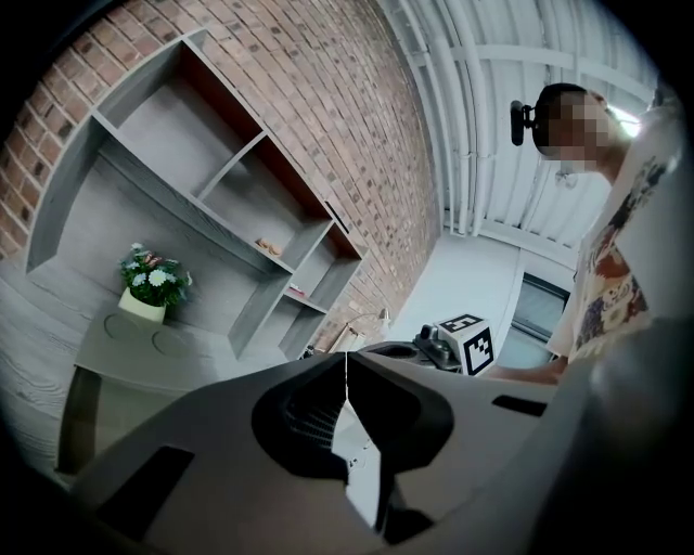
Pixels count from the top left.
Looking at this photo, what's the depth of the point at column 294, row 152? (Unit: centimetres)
Roughly 46.0 cm.
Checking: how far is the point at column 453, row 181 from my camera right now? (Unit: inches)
Looks like 51.8 in.
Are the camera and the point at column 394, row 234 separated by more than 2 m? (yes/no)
No
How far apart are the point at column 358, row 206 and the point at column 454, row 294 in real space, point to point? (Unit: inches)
Around 63.1 in, point to point.
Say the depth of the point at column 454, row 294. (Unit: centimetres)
I'd estimate 167.7 cm.
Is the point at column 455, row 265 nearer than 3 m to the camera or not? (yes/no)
Yes
